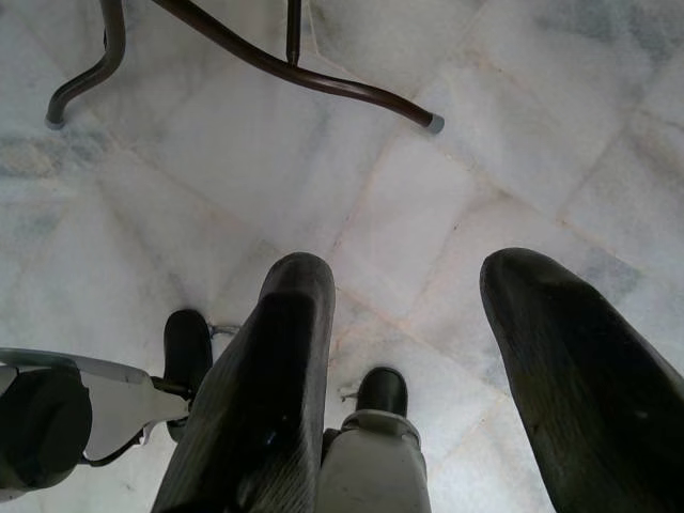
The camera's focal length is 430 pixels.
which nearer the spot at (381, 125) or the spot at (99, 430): spot at (99, 430)
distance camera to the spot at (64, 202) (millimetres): 714
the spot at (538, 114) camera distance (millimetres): 651
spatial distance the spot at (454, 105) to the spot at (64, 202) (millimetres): 653
